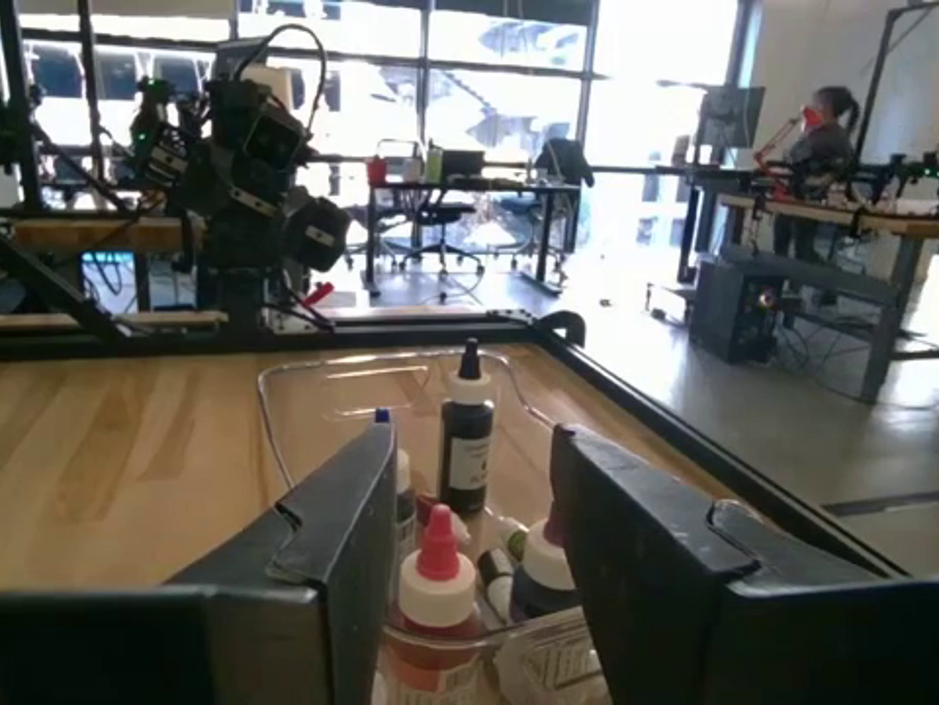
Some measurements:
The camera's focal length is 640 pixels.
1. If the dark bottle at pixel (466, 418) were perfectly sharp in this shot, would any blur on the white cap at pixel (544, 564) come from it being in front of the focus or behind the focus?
in front of the focus
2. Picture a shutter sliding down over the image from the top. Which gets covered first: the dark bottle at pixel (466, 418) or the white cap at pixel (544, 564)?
the dark bottle
